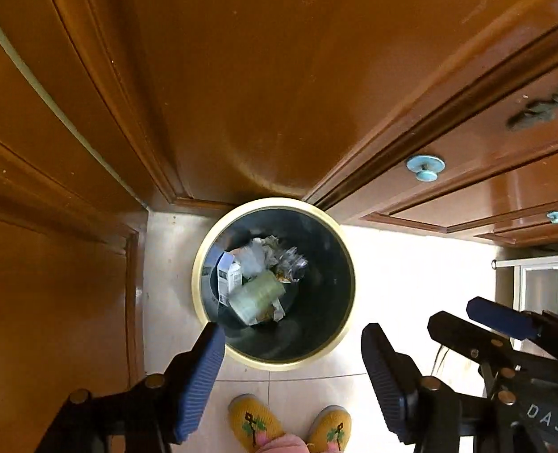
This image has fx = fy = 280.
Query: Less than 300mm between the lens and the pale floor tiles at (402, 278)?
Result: No
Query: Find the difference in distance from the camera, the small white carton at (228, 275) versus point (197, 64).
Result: 377mm
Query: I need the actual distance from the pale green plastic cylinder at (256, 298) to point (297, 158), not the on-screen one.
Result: 316mm
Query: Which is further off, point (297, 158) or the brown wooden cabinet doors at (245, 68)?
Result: Point (297, 158)
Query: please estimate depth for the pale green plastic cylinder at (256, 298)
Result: 505mm
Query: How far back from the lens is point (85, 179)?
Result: 239mm
